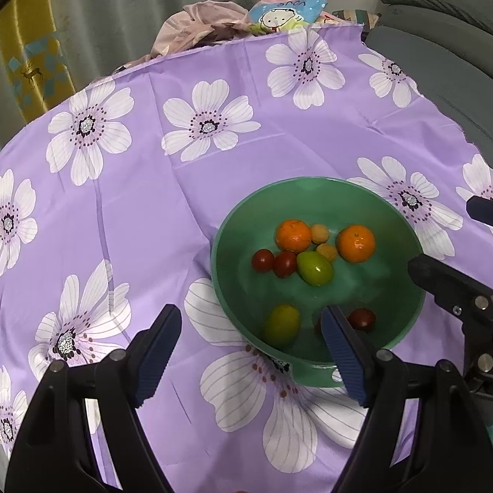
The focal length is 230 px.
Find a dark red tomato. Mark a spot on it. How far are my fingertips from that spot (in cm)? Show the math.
Where the fingertips would meet: at (253, 308), depth ≈ 13.1 cm
Dark red tomato: at (262, 261), depth ≈ 26.0 cm
Ahead = object depth - fingertip depth = 26.0 - 13.1 = 12.9 cm
Right of the fingertips ≈ 1.0 cm
Down from the fingertips ≈ -2.0 cm
Straight-line distance = √(ahead² + right² + down²) = √(12.9² + 1.0² + (-2.0)²) = 13.1 cm
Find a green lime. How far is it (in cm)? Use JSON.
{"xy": [281, 327], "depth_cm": 20.8}
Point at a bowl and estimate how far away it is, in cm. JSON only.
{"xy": [378, 284], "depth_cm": 24.3}
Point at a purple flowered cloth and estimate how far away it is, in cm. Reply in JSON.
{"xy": [98, 214], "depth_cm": 36.4}
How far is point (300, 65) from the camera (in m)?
0.44
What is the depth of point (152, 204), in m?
0.36
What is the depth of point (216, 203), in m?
0.34
